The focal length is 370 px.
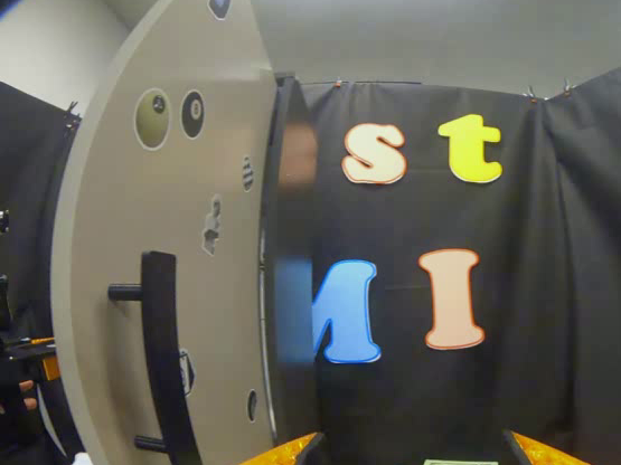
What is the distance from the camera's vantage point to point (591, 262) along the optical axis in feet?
2.05

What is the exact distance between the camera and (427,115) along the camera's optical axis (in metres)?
0.96

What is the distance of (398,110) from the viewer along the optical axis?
0.97 metres

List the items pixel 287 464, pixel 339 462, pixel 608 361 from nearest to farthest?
1. pixel 287 464
2. pixel 608 361
3. pixel 339 462

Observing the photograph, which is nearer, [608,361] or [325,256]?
[608,361]

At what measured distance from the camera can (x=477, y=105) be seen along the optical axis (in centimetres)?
94.1

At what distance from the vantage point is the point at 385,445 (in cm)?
70.0

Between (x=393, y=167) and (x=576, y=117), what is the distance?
55.1cm

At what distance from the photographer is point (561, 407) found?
0.60 meters

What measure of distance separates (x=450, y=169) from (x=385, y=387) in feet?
2.16

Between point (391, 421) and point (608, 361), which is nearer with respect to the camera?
point (608, 361)

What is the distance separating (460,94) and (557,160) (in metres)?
0.37

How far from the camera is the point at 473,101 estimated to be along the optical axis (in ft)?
3.11

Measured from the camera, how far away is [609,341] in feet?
1.71

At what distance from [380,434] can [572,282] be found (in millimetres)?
635

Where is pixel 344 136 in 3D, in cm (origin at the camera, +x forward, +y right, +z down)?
(94.2, 7.7, -29.4)

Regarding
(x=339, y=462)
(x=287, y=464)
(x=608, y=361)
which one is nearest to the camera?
(x=287, y=464)

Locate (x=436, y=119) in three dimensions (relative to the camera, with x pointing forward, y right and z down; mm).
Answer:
(950, 338, -385)

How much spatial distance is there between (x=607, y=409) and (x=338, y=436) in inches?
24.87

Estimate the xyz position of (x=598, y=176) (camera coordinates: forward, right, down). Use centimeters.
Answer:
(64.4, 65.7, -18.9)

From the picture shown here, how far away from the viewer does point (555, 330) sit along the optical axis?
681mm

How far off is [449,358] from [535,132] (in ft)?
2.56
